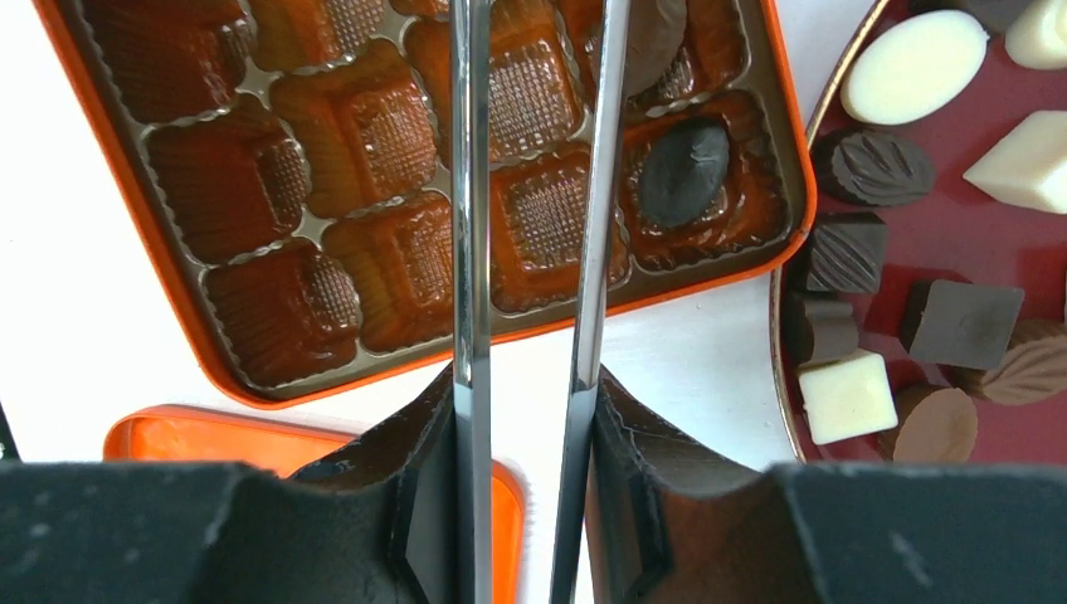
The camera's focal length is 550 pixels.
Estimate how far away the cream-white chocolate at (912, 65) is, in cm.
16.1
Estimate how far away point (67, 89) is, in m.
0.213
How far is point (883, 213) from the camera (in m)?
0.179
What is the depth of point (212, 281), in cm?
16.9
